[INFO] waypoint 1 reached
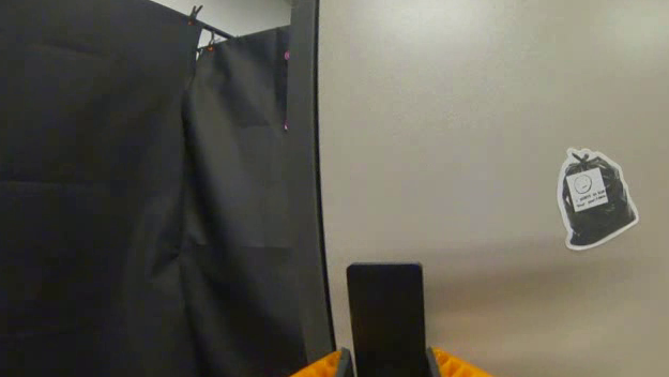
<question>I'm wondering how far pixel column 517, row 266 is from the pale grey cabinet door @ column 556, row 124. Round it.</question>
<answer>about 8 cm</answer>
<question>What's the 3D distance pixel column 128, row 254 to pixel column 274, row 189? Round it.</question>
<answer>about 50 cm</answer>
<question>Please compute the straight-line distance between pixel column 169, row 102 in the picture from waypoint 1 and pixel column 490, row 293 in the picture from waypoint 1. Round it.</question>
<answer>about 127 cm</answer>
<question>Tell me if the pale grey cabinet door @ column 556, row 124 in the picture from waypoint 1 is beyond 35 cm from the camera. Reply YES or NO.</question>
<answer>NO</answer>
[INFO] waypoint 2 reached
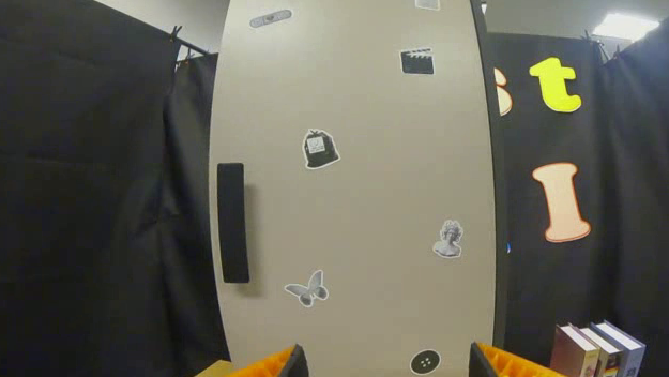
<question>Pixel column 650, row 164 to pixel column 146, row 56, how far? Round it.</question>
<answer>about 191 cm</answer>
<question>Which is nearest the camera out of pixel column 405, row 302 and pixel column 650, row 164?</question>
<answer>pixel column 405, row 302</answer>
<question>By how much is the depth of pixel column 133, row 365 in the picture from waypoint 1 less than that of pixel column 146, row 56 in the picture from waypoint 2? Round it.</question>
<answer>44 cm</answer>
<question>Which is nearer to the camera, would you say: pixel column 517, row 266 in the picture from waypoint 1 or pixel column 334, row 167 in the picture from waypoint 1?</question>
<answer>pixel column 517, row 266 in the picture from waypoint 1</answer>
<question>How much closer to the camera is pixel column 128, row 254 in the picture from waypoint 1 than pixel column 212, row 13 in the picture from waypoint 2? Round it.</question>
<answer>105 cm</answer>
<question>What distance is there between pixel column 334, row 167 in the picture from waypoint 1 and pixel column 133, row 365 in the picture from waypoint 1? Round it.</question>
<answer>about 102 cm</answer>
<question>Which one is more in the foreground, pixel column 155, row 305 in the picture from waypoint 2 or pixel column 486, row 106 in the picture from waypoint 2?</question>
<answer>pixel column 486, row 106 in the picture from waypoint 2</answer>
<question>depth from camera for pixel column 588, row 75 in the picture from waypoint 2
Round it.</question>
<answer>about 106 cm</answer>
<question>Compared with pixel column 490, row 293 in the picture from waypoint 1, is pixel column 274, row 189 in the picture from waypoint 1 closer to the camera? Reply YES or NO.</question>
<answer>NO</answer>
